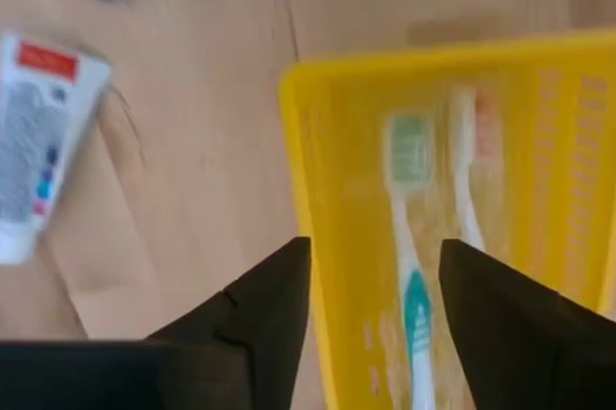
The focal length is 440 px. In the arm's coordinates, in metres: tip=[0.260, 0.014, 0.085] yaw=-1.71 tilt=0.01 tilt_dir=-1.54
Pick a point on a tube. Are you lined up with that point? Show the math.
Tube: pixel (34, 136)
Where the gripper would land: (366, 148)
Offset right in the image ≈ -0.135 m
Offset up in the image ≈ 0.009 m
Image right, in the arm's axes = (cos(yaw), sin(yaw)) = (cos(-1.71), sin(-1.71)) = (-0.139, -0.990)
Image up, in the arm's axes = (-sin(yaw), cos(yaw)) = (0.990, -0.139)
Move = offset right · image right + offset up · image up = -0.135 · (-0.139, -0.990) + 0.009 · (0.990, -0.139) = (0.028, 0.132) m
New position = tip + move = (0.260, 0.014) + (0.028, 0.132) = (0.288, 0.146) m
Distance to move = √(0.028² + 0.132²) = 0.135 m
Lined up (within 0.02 m)? 0.135 ≥ 0.02, so no
